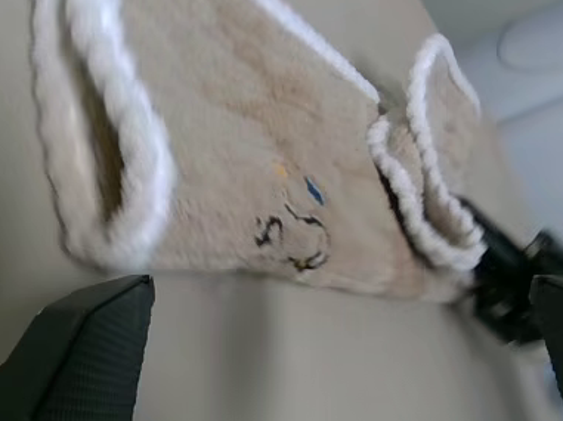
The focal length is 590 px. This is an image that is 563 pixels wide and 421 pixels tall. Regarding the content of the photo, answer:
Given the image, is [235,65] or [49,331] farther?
[235,65]

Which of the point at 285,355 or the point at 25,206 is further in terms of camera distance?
the point at 285,355

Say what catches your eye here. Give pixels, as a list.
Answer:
- towel (241,142)

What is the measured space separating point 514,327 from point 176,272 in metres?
0.267

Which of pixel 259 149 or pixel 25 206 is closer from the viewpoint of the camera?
pixel 25 206

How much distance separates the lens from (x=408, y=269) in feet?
0.866

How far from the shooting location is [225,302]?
152 millimetres

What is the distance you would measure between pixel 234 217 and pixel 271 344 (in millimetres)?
40

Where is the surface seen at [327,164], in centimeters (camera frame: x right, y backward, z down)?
(1.7, -21.7, -1.7)

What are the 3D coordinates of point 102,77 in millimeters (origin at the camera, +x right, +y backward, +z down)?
(-36, -119, -27)

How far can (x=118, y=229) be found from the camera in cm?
11.2

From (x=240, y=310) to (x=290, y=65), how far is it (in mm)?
97

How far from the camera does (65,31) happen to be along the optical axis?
0.410 feet

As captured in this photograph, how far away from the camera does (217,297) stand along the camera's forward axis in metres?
0.150

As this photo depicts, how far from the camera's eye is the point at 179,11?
163mm

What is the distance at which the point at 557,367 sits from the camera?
0.305 feet

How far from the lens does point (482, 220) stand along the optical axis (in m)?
0.322
